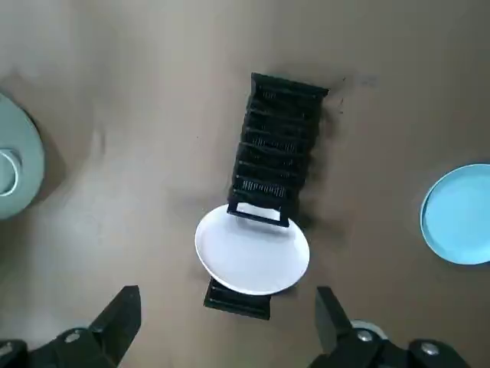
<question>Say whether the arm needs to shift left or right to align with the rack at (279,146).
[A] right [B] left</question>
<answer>A</answer>
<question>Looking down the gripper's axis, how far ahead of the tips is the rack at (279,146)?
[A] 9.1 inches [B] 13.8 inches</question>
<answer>B</answer>
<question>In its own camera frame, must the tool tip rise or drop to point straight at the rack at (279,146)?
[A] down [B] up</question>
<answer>B</answer>
